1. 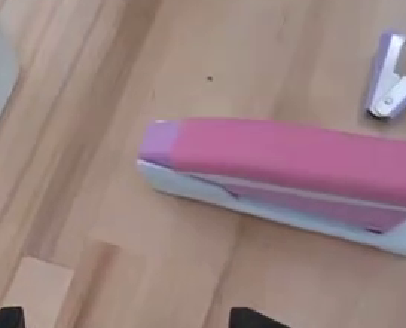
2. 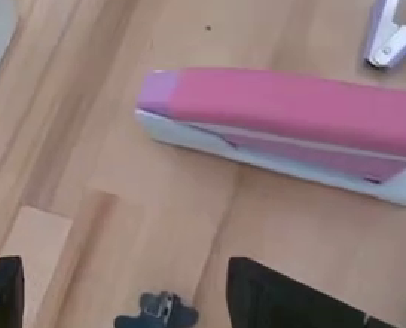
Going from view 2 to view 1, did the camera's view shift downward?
No.
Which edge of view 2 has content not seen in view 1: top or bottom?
Bottom.
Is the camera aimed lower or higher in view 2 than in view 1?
Lower.
